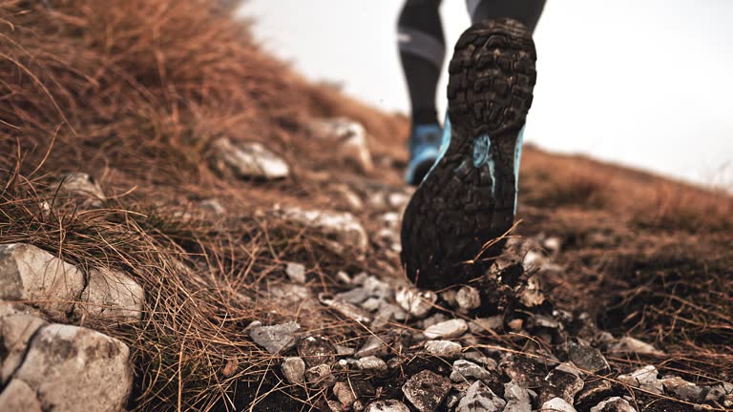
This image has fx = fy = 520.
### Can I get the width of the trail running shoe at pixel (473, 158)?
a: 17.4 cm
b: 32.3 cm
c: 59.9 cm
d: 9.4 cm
d

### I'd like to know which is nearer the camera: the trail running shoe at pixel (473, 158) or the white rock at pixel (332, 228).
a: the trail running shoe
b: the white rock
a

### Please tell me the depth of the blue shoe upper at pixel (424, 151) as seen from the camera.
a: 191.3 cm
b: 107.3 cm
b

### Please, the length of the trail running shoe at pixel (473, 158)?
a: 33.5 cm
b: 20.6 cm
a

